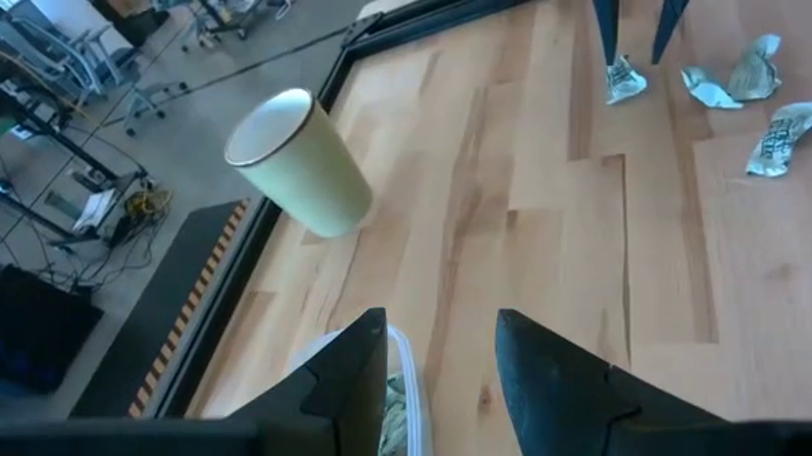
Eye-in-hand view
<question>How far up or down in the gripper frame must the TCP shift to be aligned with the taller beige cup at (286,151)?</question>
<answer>Up: 0.8 centimeters.</answer>
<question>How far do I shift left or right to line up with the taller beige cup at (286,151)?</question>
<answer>Left: 10.5 centimeters.</answer>
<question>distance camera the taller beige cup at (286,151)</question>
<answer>Roughly 36.0 centimeters.</answer>
